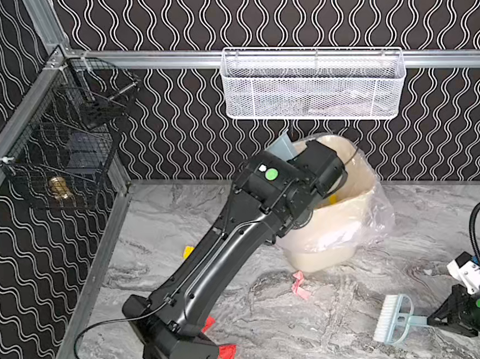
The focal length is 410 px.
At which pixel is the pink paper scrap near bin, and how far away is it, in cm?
(302, 292), 98.5 cm
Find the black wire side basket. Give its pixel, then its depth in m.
(64, 153), 0.943 m
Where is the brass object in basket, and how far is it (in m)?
(59, 188), 0.834 m
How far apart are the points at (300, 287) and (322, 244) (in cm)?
16.0
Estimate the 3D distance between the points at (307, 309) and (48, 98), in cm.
71.3
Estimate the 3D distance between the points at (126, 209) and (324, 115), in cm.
63.3
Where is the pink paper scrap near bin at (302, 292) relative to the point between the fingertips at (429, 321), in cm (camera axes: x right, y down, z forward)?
-23.6, -2.0, 21.4
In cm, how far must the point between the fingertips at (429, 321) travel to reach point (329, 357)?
24.5
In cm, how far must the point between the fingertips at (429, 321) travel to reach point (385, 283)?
25.3
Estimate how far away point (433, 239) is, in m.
1.106
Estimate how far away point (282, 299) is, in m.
0.990
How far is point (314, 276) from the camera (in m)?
1.020
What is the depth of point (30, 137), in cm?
78.5
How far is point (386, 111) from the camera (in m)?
0.921
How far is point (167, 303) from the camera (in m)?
0.478
